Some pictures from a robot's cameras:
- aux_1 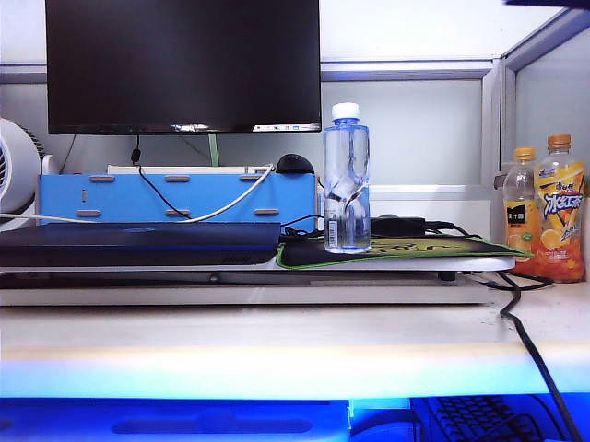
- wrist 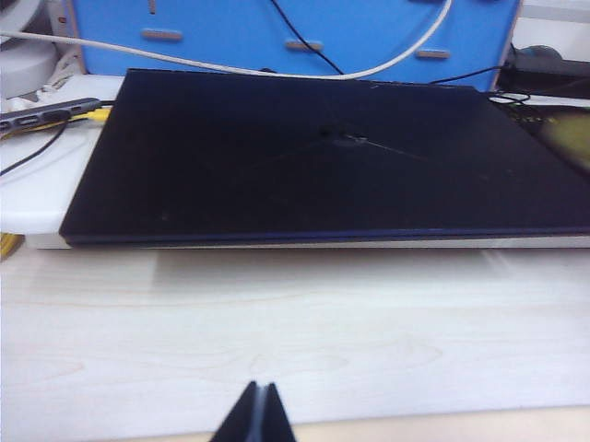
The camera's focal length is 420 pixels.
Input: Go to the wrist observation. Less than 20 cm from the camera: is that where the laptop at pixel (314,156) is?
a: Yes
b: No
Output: b
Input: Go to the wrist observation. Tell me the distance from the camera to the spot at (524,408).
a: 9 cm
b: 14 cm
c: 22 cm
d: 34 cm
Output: c
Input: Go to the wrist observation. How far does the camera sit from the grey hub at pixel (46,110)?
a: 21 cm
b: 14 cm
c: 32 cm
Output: c
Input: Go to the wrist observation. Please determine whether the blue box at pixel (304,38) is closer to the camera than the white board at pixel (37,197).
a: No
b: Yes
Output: a
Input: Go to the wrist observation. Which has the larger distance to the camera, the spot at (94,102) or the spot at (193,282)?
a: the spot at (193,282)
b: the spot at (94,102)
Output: b
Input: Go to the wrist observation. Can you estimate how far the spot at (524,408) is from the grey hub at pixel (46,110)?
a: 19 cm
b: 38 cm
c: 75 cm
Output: b
